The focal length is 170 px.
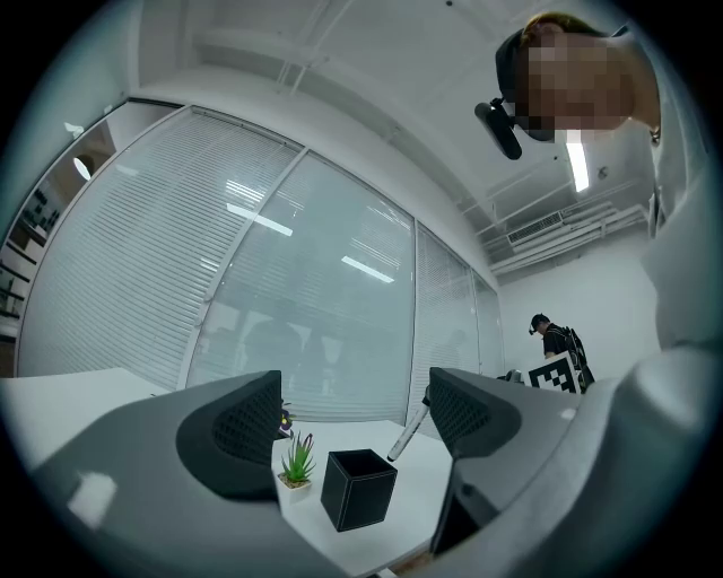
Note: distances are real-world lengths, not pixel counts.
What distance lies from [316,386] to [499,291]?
3.307m

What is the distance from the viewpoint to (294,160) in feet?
2.951

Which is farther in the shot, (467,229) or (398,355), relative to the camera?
(467,229)

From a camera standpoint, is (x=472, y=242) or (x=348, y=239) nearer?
(x=348, y=239)

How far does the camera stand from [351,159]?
4.014 ft

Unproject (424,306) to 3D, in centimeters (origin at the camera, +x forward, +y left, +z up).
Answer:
(118.8, -45.8, -13.0)

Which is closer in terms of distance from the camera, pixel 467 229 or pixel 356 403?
pixel 356 403

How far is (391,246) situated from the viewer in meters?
1.170

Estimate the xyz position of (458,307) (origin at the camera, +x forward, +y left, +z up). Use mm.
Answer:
(1487, -923, -181)

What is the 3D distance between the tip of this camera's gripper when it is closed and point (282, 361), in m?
0.645

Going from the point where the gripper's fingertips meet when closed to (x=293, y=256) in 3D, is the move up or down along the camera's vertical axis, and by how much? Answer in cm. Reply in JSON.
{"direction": "up", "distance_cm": 20.3}

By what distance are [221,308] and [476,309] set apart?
7.278 feet

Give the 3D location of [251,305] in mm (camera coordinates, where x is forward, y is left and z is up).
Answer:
(607, 435, -67)

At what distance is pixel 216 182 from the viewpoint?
61.2 centimetres

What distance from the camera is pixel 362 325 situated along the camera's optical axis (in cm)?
86.3

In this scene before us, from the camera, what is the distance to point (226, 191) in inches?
25.14

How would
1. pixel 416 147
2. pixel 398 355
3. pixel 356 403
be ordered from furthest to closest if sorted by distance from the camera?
1. pixel 416 147
2. pixel 398 355
3. pixel 356 403

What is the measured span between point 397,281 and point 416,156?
76.18 inches

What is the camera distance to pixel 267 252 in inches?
27.36

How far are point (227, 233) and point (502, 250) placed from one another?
154.96 inches

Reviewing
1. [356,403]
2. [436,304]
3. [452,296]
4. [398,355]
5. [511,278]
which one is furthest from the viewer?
[511,278]

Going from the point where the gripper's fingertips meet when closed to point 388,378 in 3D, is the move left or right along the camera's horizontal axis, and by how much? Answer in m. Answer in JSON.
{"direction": "right", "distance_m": 0.139}

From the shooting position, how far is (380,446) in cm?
46.4

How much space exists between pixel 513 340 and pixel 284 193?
3373 millimetres

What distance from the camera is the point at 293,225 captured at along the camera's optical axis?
800 mm

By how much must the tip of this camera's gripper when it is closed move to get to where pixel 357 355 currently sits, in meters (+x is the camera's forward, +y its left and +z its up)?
(0.693, 0.025, -0.273)

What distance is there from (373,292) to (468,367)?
123.3 cm
